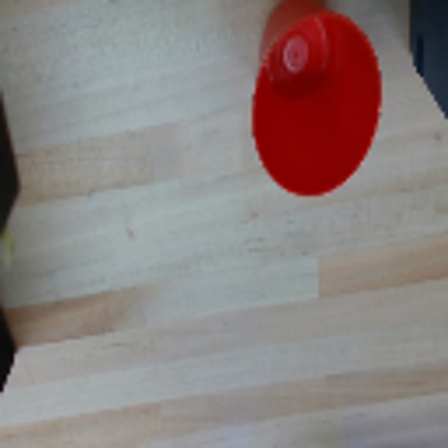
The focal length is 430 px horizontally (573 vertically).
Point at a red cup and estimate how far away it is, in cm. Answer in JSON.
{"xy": [316, 99], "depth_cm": 33.0}
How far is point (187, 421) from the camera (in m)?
0.451
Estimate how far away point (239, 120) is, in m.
0.342
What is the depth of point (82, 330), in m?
0.409
